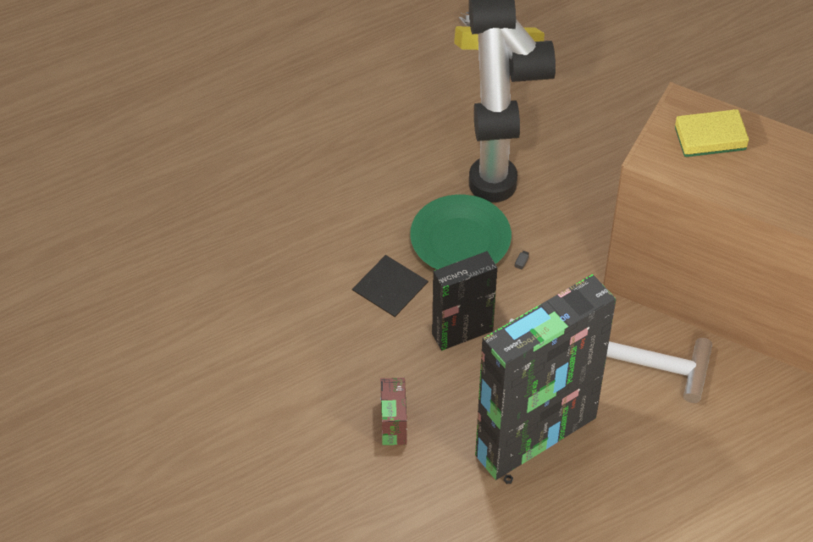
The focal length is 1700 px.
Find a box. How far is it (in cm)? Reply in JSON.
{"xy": [394, 412], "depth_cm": 259.7}
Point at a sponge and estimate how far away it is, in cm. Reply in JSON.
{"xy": [711, 133], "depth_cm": 257.8}
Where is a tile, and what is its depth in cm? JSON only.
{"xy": [389, 285], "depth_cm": 282.3}
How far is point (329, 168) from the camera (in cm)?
298.0
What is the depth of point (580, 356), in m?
2.478
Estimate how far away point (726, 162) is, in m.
2.578
